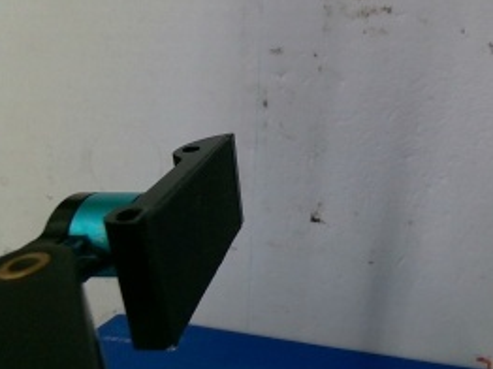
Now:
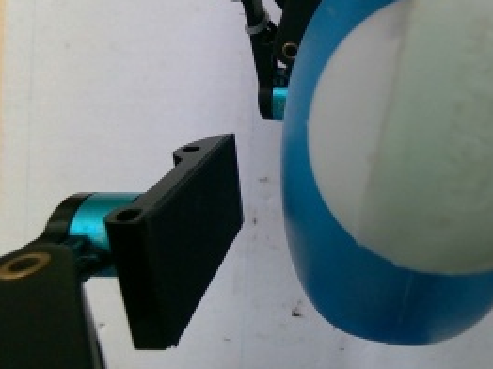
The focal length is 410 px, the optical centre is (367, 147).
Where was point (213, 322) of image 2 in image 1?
hidden
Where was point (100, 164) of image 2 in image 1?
[77, 33]
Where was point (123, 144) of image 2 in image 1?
[103, 6]
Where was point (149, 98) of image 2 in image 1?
out of view
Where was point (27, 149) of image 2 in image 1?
out of view
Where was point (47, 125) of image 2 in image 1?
out of view
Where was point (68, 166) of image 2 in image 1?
[39, 36]
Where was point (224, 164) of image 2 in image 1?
on the gripper
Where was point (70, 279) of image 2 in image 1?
on the gripper
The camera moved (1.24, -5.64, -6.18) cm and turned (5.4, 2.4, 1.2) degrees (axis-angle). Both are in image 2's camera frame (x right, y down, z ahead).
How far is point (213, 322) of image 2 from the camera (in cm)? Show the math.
Same point in image 1: hidden, so can't triangulate
Depth ~ 30.6 cm
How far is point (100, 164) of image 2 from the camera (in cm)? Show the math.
Same point in image 1: (77, 33)
Lens distortion: small
Without the rotation = (77, 33) rotated by (-5.4, -2.4, -1.2) degrees = (55, 77)
Shift in y = 77 - 164 = -87 px
Pixels from centre = 77 - 147 = -70 px
Depth = (focal length * move down - pixels from centre * move ahead) / shift = (410 * (-5.64) - (-70) * (-6.18)) / (-87) = (-2312.4 - 432.6) / (-87) = -2745 / (-87) = 31.6 cm
